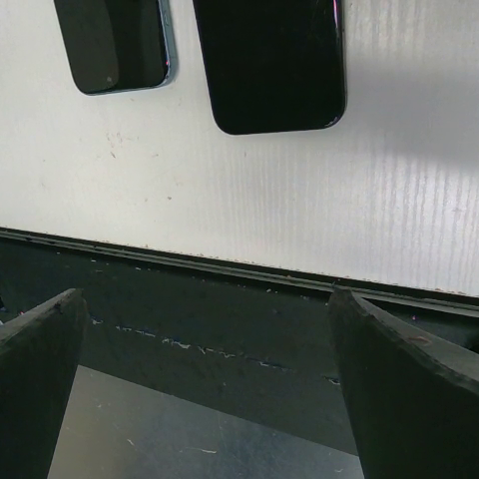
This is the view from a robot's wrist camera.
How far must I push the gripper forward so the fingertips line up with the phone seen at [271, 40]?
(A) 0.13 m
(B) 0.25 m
(A)
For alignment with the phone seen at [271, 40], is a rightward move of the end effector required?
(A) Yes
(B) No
(A)
